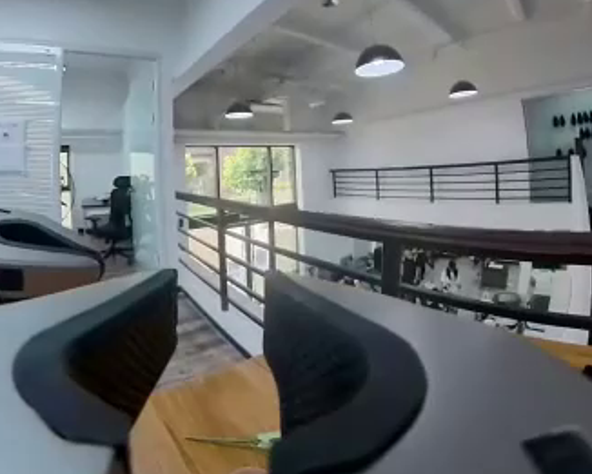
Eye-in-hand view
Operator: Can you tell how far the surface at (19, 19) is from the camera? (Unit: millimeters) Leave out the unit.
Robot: 1024
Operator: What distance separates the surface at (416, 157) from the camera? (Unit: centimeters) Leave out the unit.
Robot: 631.8
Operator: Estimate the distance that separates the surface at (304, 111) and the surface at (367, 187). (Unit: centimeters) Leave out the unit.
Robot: 262.8
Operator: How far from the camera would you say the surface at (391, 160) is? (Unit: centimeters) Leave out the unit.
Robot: 674.6
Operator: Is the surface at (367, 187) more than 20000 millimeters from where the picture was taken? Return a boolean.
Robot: false
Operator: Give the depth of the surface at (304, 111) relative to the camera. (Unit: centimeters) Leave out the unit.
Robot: 603.4
